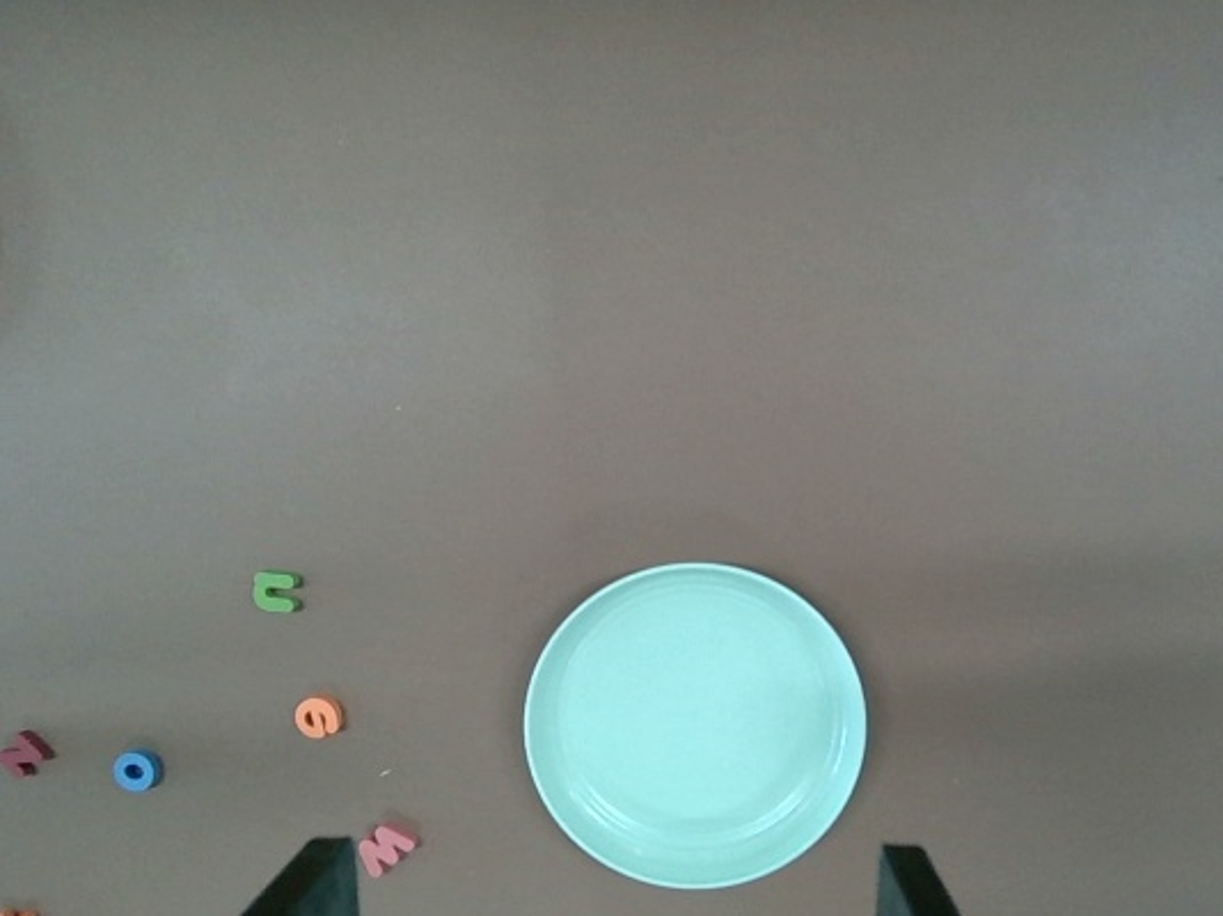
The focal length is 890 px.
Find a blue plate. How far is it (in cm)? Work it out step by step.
Position in the image: (695, 708)
Endpoints: (525, 725), (864, 725)
Size in the image = 864 − 525 = 339 px
Physical size ≈ 19.8 cm
Depth = focal length × physical size ÷ size in the image = 890 × 19.8 ÷ 339 = 52.0 cm
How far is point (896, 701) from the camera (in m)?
0.536
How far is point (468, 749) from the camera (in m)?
0.545
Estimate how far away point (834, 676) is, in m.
0.520
